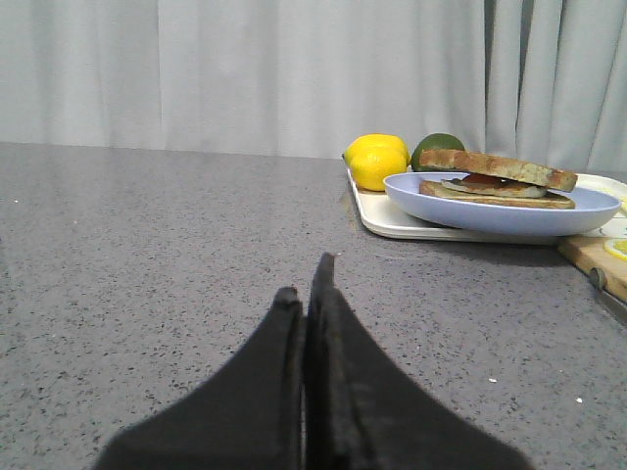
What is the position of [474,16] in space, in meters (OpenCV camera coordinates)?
(0.236, -0.290, 0.712)

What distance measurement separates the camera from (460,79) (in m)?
0.751

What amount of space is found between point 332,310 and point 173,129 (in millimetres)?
717

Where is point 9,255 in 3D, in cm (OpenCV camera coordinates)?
(-24.4, 3.4, 38.8)

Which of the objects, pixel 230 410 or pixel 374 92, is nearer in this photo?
pixel 230 410

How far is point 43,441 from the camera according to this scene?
0.700 feet

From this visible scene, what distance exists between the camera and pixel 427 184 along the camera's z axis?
0.535 m

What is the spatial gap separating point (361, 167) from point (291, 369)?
1.674 feet

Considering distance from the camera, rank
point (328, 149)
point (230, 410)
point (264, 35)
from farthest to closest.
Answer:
point (328, 149) > point (264, 35) > point (230, 410)

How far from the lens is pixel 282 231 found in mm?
466

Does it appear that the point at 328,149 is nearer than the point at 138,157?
No

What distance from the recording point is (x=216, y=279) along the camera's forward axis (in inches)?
14.37

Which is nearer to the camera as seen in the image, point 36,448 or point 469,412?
point 36,448

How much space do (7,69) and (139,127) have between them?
0.678 feet

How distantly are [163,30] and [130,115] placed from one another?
0.139m

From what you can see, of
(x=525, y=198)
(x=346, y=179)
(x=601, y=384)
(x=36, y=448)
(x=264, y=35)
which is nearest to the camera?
(x=36, y=448)

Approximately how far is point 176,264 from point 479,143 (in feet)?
1.859

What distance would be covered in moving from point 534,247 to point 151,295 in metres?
0.345

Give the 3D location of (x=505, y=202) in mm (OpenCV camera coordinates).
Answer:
(181, -10, 459)

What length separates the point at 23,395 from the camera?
240 mm

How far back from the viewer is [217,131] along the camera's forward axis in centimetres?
77.0

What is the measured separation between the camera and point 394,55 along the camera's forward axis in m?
0.738

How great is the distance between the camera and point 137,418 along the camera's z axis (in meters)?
0.229
